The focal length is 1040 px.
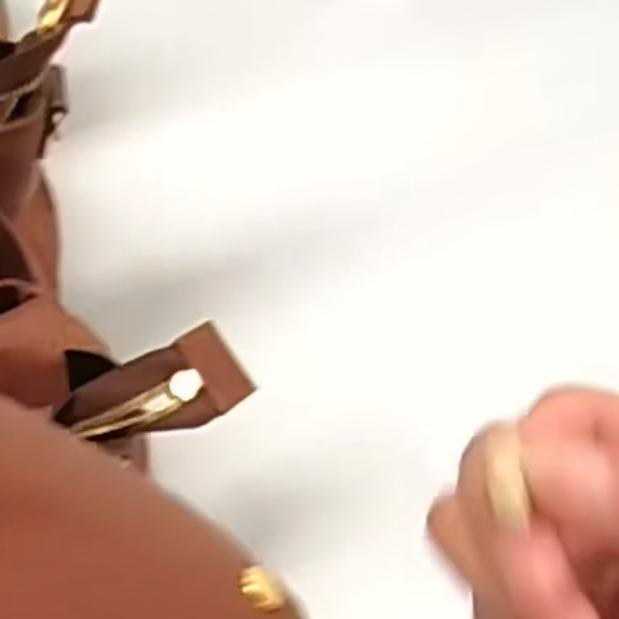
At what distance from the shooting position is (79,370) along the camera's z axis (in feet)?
1.196

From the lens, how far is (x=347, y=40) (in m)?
0.619

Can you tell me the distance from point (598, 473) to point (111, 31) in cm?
46.5

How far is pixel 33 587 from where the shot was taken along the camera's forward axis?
14.8 centimetres

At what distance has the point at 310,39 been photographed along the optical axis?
61.7 centimetres

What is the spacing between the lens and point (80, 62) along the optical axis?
60.3cm

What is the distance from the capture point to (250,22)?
24.27 inches

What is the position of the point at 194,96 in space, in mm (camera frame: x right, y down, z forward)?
(-68, -127, 620)

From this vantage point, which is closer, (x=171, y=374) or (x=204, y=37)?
(x=171, y=374)

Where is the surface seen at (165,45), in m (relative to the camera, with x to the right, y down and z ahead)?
(-0.085, -0.155, 0.612)

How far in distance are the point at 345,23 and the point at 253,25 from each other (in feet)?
0.178

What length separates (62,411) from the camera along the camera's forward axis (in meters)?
0.358

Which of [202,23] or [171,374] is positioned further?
[202,23]

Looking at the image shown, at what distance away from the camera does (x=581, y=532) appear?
214mm

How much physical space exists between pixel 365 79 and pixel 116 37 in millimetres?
148

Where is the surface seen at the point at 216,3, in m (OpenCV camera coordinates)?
(-0.055, -0.180, 0.616)

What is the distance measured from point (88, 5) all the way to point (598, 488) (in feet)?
0.876

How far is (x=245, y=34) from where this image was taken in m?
0.617

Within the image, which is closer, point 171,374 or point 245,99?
point 171,374

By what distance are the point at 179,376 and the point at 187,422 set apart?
1.8 centimetres

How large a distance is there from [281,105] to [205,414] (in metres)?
0.279
